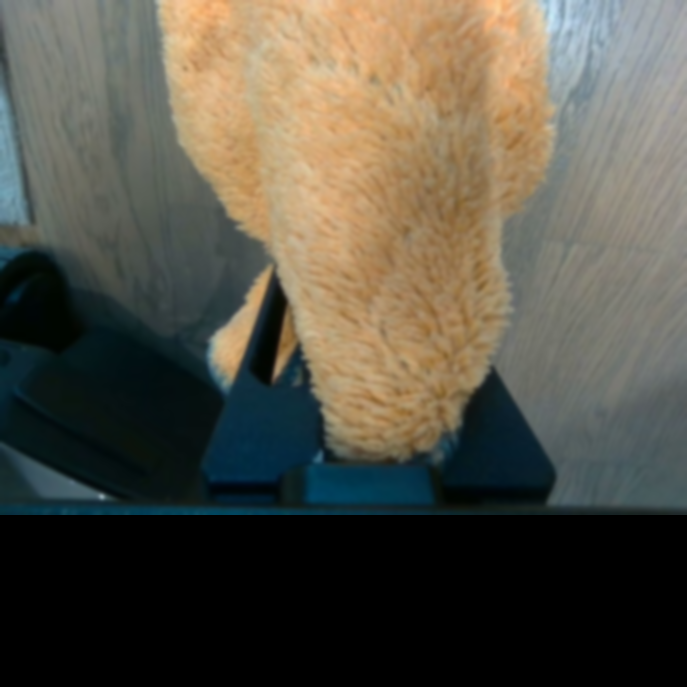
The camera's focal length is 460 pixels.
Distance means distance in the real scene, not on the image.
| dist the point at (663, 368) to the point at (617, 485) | 21.0 cm |
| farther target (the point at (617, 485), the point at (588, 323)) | The point at (617, 485) |
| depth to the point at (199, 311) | 52.0 cm |
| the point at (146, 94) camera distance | 40.7 cm |
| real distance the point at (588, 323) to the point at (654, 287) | 7.3 cm |
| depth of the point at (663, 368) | 55.7 cm |
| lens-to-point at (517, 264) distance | 48.8 cm |
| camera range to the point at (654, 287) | 50.4 cm |
